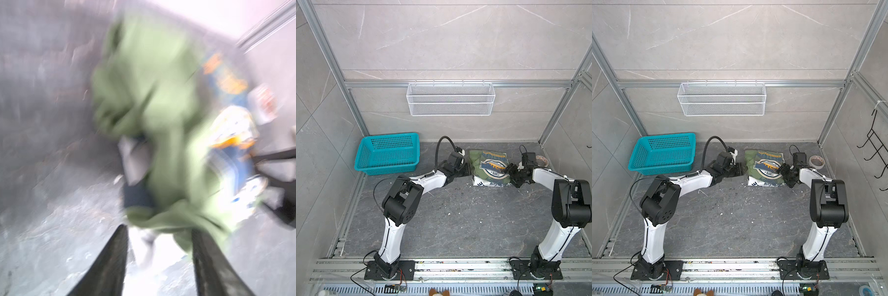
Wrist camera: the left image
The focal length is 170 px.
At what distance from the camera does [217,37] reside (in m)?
0.414

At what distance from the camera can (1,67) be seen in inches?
6.14

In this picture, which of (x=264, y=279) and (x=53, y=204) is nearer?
(x=53, y=204)

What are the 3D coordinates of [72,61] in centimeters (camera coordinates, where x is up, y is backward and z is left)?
(9.1, -19.1, 8.5)

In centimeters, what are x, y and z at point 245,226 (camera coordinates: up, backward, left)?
(-13.3, -29.2, -17.8)

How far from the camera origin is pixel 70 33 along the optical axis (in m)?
0.198

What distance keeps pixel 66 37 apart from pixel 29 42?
0.040 m

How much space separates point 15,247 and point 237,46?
2.056 ft

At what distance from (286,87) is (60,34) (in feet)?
1.853

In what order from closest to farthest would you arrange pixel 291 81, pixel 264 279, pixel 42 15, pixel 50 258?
pixel 50 258, pixel 42 15, pixel 264 279, pixel 291 81

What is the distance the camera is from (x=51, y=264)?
0.470 ft

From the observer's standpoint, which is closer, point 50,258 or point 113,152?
point 50,258

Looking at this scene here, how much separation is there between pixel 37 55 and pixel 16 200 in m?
0.131

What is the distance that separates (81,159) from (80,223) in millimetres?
57

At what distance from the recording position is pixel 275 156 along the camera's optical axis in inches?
7.44

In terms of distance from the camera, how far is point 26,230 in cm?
14.0

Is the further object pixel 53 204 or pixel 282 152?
pixel 282 152

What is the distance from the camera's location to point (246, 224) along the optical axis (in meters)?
0.295

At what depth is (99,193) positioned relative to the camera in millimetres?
175

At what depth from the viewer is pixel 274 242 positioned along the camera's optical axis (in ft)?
1.086

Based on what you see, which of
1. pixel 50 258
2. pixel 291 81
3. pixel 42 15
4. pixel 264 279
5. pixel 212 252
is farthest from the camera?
pixel 291 81

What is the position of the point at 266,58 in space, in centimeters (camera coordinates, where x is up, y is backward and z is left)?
(25.4, -46.8, -36.1)

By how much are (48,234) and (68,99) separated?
0.394 ft
